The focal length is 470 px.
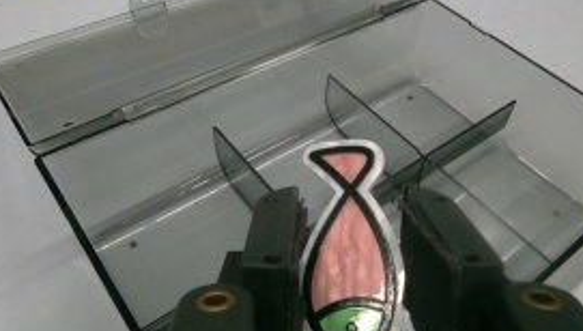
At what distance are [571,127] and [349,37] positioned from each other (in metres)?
0.10

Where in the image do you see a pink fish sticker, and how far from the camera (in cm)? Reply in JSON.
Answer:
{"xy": [347, 265], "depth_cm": 9.0}

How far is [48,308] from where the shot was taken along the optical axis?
160 mm

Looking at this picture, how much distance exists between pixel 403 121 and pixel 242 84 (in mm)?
87

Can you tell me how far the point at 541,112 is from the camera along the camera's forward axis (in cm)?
19.8

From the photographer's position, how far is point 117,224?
7.05 inches

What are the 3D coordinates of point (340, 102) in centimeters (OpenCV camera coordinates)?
(2.2, -2.8, 21.1)

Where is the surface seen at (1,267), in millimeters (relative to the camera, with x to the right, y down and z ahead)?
(-105, 37, 169)

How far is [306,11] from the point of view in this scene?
291mm

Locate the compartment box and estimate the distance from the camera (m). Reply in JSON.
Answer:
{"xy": [538, 117], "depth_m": 0.200}

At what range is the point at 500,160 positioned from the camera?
215 mm

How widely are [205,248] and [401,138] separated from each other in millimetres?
88

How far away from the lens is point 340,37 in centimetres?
20.6

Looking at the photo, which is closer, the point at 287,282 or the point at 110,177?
the point at 287,282

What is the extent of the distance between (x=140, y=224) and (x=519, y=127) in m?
0.17

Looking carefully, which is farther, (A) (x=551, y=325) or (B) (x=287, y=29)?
(B) (x=287, y=29)

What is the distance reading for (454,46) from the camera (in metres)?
0.22

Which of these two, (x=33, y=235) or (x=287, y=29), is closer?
(x=33, y=235)

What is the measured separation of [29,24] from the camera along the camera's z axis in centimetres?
26.8
